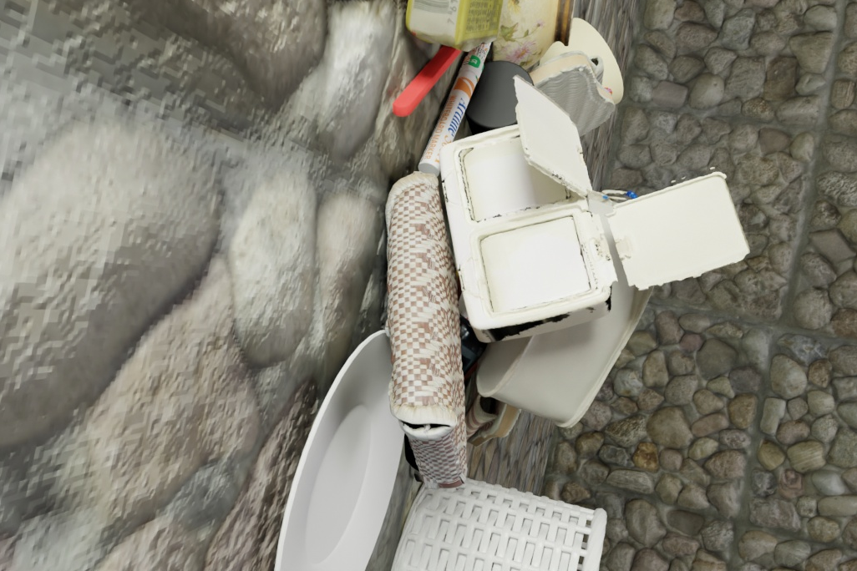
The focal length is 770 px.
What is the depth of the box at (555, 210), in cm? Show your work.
Opposite edges: (455, 265), (725, 175)
Actual size ≈ 17.8 cm
Apparent size = √((725 − 455)² + (265 − 175)²) = 285 px
Distance from the camera = focal length × actual size / apparent size = 770 × 17.8 / 285 = 48.1 cm
